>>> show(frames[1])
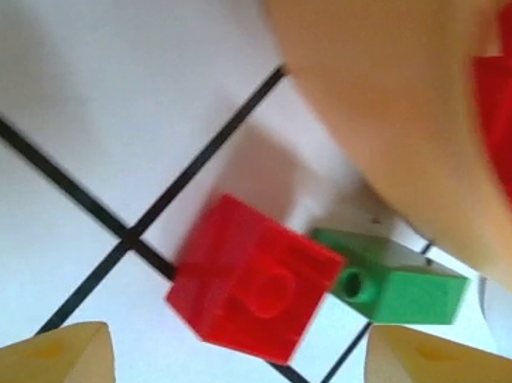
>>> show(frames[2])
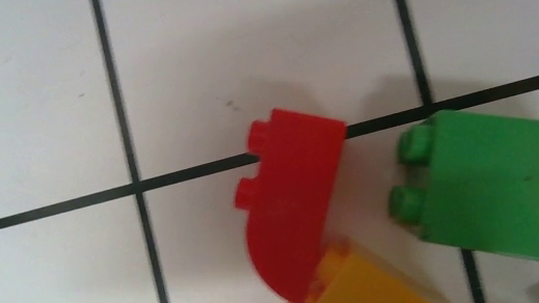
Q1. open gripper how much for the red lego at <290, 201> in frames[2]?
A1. I'd say 26 millimetres.

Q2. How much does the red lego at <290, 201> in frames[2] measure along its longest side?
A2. Approximately 44 millimetres.

